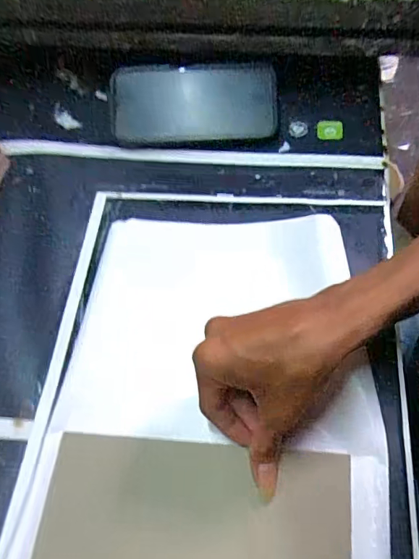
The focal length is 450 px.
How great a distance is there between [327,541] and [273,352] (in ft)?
0.465

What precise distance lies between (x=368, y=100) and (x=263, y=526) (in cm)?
45.2

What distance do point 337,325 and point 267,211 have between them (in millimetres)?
197

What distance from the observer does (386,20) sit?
423 millimetres

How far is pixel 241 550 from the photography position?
0.961 feet

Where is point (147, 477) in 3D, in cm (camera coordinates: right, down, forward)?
(-4.3, 14.1, 32.1)

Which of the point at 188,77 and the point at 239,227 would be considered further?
the point at 188,77

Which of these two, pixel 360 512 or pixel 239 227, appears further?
pixel 239 227

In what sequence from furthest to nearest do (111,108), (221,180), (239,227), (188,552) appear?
(111,108), (221,180), (239,227), (188,552)

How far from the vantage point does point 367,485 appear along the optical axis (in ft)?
1.000

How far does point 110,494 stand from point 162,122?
1.380 ft

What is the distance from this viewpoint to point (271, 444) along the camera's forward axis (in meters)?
0.304

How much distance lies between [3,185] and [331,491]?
1.319 feet

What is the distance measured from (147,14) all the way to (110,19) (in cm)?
4.1

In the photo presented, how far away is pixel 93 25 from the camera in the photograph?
1.565ft

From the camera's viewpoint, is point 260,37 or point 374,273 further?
point 260,37

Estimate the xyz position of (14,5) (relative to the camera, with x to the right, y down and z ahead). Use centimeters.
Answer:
(-18.5, -26.4, 47.5)

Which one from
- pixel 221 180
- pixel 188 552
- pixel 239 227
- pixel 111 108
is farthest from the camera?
pixel 111 108

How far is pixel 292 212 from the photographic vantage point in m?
0.434

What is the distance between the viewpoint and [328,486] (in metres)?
0.306

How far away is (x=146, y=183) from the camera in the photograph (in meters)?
0.470

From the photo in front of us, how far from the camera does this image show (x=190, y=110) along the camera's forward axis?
0.548m

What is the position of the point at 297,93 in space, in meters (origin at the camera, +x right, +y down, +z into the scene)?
(0.102, -0.211, 0.524)
